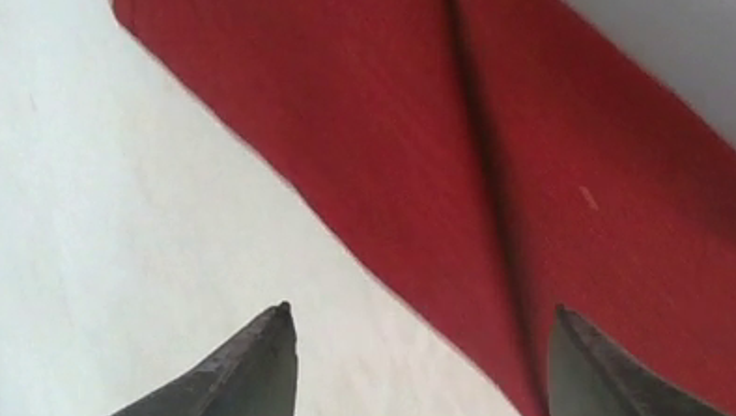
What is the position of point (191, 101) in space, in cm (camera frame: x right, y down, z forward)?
(-5.7, -3.4, 26.8)

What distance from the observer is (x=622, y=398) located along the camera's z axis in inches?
3.89

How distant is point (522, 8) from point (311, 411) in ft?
0.51

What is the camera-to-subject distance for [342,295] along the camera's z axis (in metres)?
0.25

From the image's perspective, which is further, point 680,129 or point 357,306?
point 357,306

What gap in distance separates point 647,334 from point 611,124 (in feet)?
0.17

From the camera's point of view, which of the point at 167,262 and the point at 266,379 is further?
the point at 167,262

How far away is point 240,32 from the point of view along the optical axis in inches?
8.68

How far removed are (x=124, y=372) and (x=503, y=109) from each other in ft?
0.68

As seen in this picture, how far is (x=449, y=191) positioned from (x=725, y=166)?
6.4cm

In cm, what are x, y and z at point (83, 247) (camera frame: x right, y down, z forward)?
(-10.9, 1.5, 31.7)

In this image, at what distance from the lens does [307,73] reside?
21.3 cm

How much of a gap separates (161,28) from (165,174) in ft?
0.21

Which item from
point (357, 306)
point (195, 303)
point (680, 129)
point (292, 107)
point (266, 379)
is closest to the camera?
point (266, 379)

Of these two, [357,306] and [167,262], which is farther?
[167,262]

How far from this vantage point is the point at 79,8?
28.6cm

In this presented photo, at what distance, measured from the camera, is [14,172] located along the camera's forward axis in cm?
32.9

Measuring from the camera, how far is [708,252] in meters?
0.17

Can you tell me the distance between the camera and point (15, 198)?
1.093ft

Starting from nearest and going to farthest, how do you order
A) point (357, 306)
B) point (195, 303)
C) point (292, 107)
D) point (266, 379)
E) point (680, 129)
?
1. point (266, 379)
2. point (680, 129)
3. point (292, 107)
4. point (357, 306)
5. point (195, 303)

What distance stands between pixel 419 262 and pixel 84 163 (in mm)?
154

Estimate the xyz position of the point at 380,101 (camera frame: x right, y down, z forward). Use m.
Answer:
(0.003, -0.026, 0.201)

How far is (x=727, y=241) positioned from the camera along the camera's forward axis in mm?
171
